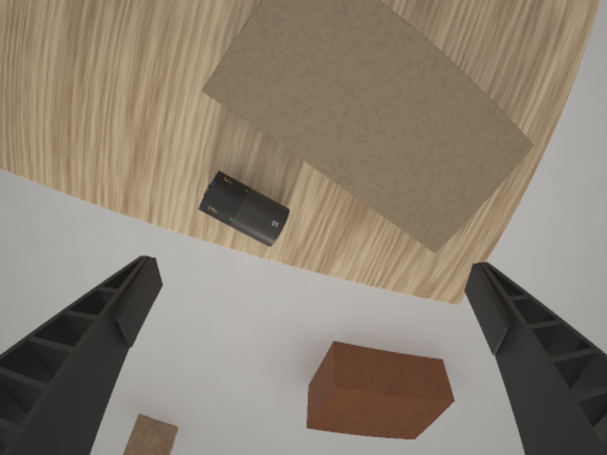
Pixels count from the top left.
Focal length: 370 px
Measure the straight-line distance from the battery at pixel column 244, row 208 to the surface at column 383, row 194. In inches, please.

3.8 in.

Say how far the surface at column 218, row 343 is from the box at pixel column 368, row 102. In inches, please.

66.1 in.

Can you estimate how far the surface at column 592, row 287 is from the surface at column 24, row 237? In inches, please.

113.8 in.

